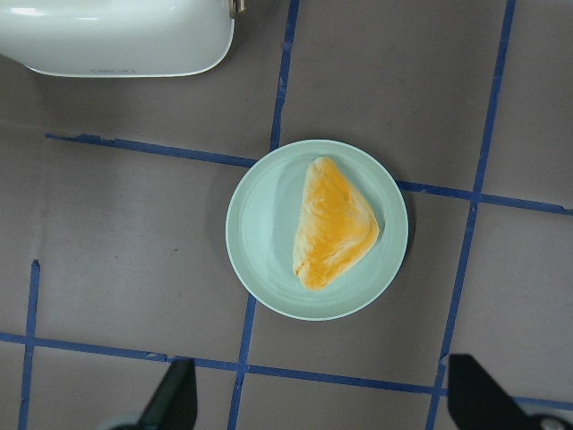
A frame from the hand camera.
gripper axis vs the green plate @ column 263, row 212: inside 0.02 metres? Return JSON. Answer: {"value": false}
How far away along the pointing direction is the green plate from the gripper fingertips (m)? Return JSON. Answer: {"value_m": 0.311}
